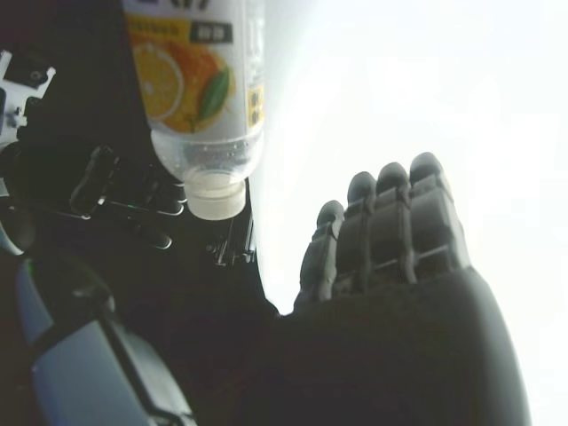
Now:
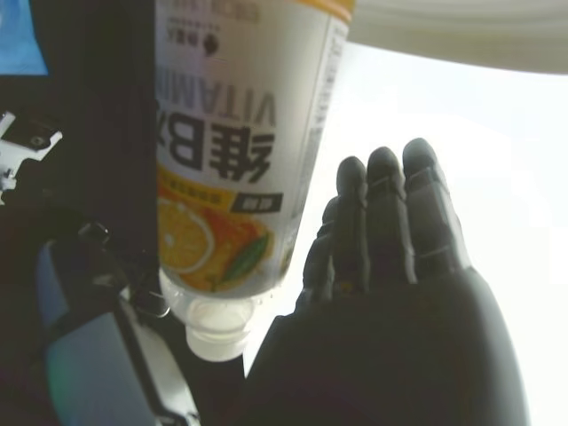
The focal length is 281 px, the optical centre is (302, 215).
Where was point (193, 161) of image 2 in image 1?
out of view
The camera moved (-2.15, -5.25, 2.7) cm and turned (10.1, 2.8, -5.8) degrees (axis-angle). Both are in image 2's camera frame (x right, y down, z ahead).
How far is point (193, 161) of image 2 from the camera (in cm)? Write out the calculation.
In image 1: out of view, so can't triangulate
Depth by eye ≈ 8.7 cm
